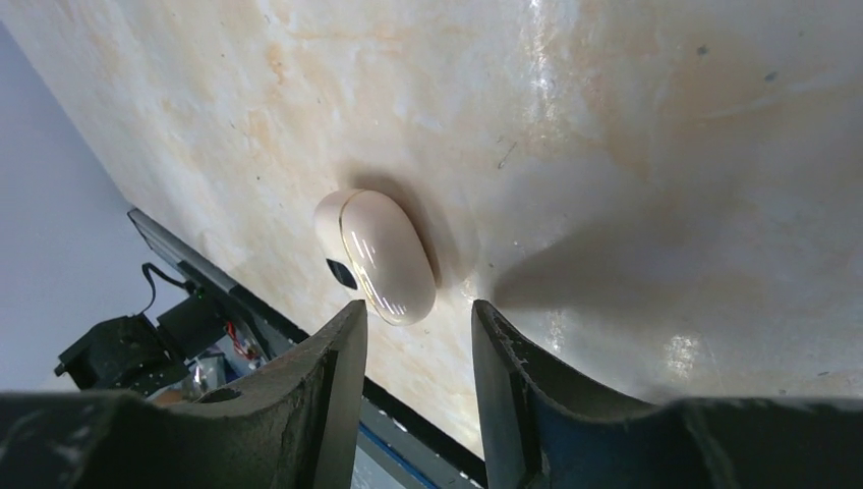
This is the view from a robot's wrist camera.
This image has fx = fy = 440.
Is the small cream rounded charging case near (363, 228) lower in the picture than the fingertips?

no

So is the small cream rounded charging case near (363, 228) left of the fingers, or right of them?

left

